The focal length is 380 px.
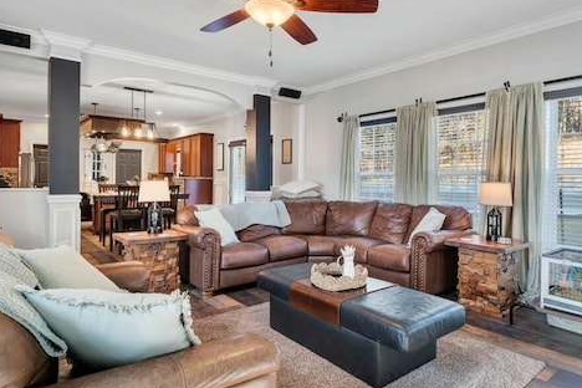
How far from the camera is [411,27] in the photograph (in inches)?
149

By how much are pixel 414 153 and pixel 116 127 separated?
244 inches

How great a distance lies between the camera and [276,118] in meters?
7.51

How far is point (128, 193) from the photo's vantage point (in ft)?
22.1

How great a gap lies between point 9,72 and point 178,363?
674 centimetres

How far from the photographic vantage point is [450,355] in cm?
257

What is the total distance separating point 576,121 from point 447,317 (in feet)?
8.44

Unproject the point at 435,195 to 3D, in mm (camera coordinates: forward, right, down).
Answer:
(4617, 1831, 22)

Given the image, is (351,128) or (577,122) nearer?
(577,122)

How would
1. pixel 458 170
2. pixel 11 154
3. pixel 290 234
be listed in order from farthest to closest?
1. pixel 11 154
2. pixel 290 234
3. pixel 458 170

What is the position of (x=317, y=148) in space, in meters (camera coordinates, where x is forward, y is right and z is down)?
(6.45, 0.48, -0.78)

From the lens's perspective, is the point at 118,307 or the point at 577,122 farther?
the point at 577,122

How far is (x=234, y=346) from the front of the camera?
4.44 ft

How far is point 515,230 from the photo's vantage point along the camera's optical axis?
365cm

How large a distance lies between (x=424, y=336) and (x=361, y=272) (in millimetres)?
748

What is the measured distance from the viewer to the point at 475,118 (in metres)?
4.20

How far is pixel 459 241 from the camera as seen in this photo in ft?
11.6

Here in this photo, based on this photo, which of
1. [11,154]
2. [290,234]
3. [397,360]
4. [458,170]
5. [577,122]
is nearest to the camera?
[397,360]

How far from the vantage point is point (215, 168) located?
32.3ft

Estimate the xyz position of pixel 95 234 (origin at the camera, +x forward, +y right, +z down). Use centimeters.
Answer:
(860, -407, 84)

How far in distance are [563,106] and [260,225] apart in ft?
12.0

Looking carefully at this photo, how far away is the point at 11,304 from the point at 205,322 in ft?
7.58

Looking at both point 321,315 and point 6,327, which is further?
point 321,315
